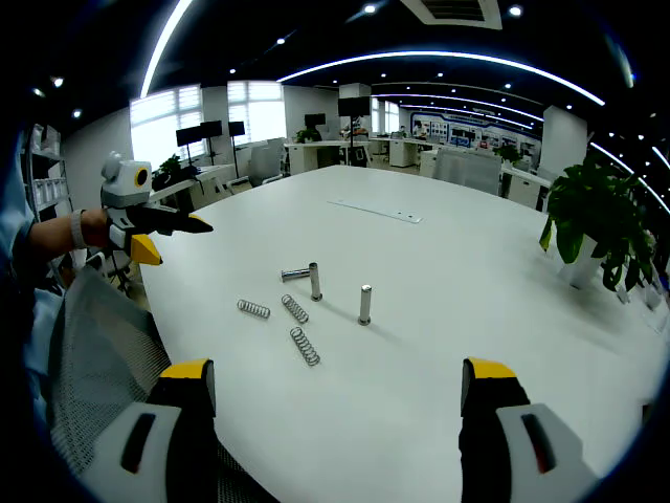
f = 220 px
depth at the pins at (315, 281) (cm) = 30
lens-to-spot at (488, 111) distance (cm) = 465
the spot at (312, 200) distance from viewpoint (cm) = 71
